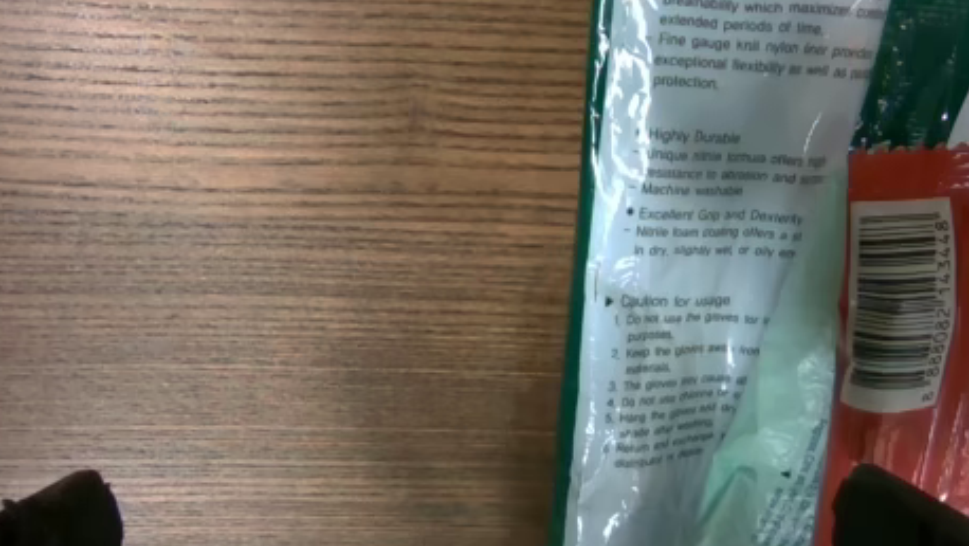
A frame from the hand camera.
> Pulling the red pack toward the side edge of the photo it's closest to: left or right?
Right.
> If this image were displayed mirrored, would the red pack show up on the right or left half?
Left.
